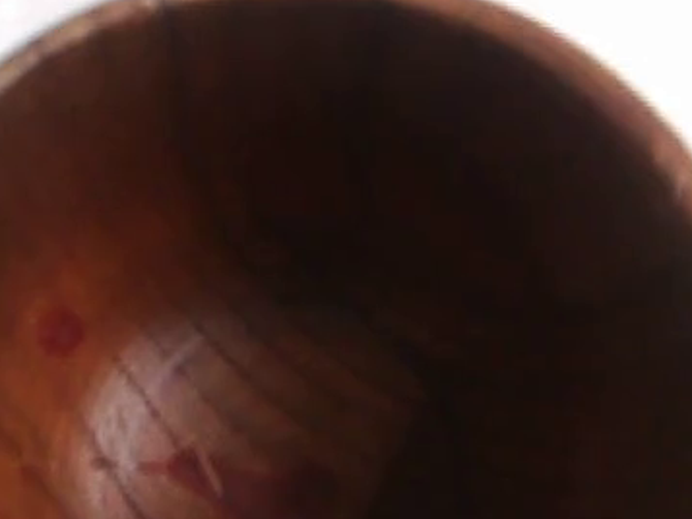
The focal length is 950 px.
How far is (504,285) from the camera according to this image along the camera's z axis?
102 mm

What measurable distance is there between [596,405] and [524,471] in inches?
0.67

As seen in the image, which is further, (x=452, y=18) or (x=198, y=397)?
(x=198, y=397)

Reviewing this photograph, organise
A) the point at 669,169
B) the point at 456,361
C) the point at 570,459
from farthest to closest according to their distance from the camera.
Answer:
the point at 456,361, the point at 570,459, the point at 669,169

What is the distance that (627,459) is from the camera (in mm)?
85

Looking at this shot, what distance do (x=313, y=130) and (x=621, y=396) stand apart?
38 mm

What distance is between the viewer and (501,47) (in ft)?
0.250

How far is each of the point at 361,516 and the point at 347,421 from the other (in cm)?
1.1

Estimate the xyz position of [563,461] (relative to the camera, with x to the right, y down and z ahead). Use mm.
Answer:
(21, 20, 97)

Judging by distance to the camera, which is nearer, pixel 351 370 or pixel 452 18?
pixel 452 18

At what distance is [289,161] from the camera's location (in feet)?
0.332

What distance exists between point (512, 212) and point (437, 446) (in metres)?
0.038

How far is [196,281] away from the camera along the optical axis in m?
0.118

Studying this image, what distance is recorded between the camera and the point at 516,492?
0.349ft

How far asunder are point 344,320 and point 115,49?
57mm

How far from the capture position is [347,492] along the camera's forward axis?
4.69 inches

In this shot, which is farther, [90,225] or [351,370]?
[351,370]

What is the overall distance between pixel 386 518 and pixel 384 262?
0.101 ft

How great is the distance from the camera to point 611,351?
87mm

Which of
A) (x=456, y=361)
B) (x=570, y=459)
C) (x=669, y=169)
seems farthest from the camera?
(x=456, y=361)

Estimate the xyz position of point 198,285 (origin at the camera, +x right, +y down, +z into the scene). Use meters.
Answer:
(-0.018, 0.003, 0.118)

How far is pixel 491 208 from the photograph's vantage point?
9.5 cm

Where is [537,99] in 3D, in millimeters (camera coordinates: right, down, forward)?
(16, -13, 79)
